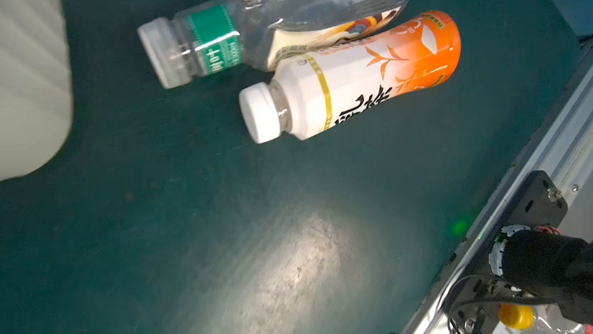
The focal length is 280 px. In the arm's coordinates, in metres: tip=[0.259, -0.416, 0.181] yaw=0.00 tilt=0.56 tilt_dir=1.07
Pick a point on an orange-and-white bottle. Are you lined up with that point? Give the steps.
Orange-and-white bottle: at (325, 85)
Where the gripper would land: (239, 235)
Gap right in the image ≈ 0.055 m
Gap up in the image ≈ 0.111 m
Image right, in the arm's axes = (cos(yaw), sin(yaw)) = (cos(0.00), sin(0.00)) = (1.000, 0.000)
Image up, in the arm's axes = (-sin(yaw), cos(yaw)) = (0.000, 1.000)
Move = gap right × image right + gap up × image up = 0.055 × (1.000, 0.000) + 0.111 × (0.000, 1.000) = (0.055, 0.111) m
New position = tip + move = (0.259, -0.416) + (0.055, 0.111) = (0.314, -0.305) m
Distance to move = √(0.055² + 0.111²) = 0.124 m
Lined up (within 0.02 m)? 0.124 ≥ 0.02, so no
